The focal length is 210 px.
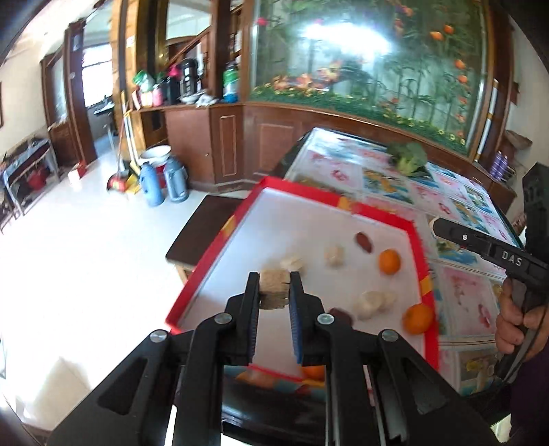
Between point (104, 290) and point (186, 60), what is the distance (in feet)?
5.757

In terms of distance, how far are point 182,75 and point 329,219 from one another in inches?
67.40

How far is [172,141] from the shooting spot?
1.437 meters

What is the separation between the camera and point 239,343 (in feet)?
0.212

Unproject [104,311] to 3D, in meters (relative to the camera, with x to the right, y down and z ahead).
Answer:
(-0.927, 0.471, 0.817)

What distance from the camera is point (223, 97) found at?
126.9 centimetres

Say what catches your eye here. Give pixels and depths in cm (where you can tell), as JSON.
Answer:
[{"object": "fruit-patterned tablecloth", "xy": [460, 202]}, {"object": "leafy green vegetable", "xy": [410, 159], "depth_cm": 46.3}, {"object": "red-rimmed white tray", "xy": [219, 240], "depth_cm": 22.7}, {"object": "dark red date", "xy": [363, 241], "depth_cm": 27.3}, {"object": "wooden cabinet", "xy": [212, 144], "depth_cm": 138.3}, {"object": "pale tiled floor", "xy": [86, 260]}]

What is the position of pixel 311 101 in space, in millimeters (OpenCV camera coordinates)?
(261, -834, 1212)

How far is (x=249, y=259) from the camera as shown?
238mm

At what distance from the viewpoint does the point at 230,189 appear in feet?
5.489

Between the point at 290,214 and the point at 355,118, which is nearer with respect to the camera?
the point at 290,214

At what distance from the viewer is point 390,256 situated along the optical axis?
0.228m

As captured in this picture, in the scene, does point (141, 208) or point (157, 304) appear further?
point (141, 208)

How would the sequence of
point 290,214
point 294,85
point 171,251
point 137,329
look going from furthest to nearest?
point 294,85, point 137,329, point 171,251, point 290,214

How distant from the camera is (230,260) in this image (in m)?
0.232

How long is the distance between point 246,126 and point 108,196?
1483mm

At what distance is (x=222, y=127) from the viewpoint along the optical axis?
4.370 ft

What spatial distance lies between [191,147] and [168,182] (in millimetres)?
311
